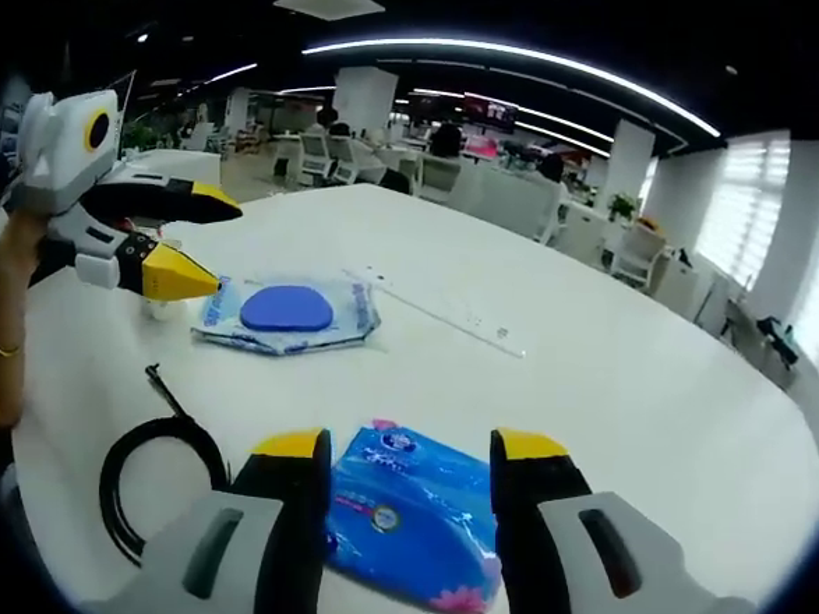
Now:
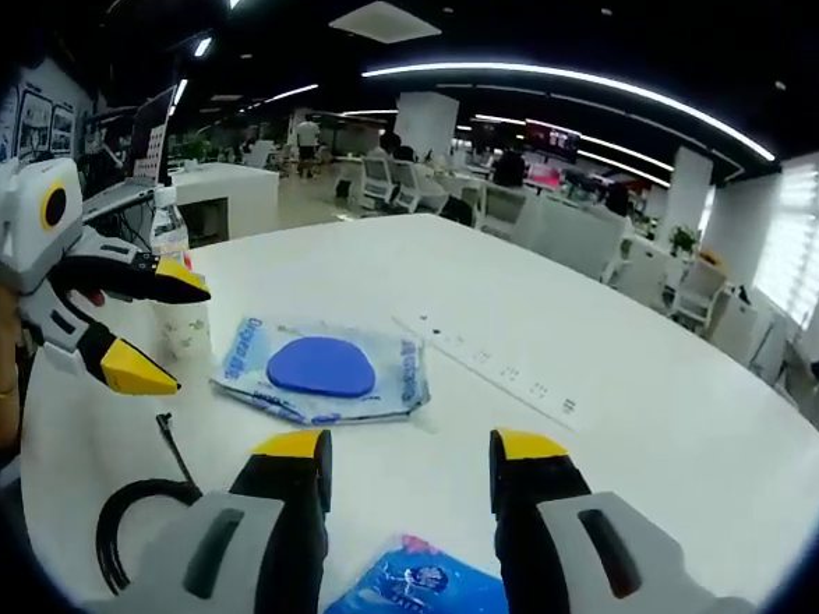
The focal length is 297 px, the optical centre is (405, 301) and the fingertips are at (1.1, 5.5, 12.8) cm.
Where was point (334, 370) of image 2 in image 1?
[297, 310]
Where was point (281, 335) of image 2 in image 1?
[248, 287]
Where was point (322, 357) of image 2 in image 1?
[286, 301]
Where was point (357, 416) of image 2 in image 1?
[321, 343]
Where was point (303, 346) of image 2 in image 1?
[269, 294]
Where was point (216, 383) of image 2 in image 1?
[198, 330]
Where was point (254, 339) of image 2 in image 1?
[226, 293]
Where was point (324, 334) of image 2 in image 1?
[285, 283]
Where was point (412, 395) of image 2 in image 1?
[365, 322]
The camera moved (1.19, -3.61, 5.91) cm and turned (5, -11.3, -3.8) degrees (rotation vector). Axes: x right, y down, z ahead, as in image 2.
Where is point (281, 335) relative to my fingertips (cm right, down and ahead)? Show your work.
In image 1: (248, 287)
Lens distortion: too large to triangulate
Depth ≈ 31.3 cm
Right of the camera ≈ -14.0 cm
Down from the camera ≈ 3.8 cm
From the fingertips = (right, down, depth) − fingertips = (-14.0, 3.8, 31.3) − (1.1, 5.5, 12.8) = (-15.1, -1.7, 18.5) cm
Would the fingertips close on that exact spot? no
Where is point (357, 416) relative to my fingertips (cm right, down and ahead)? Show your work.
In image 1: (321, 343)
Lens distortion: too large to triangulate
Depth ≈ 24.9 cm
Right of the camera ≈ -4.2 cm
Down from the camera ≈ 10.2 cm
From the fingertips = (right, down, depth) − fingertips = (-4.2, 10.2, 24.9) − (1.1, 5.5, 12.8) = (-5.3, 4.7, 12.1) cm
Would the fingertips close on that exact spot? no
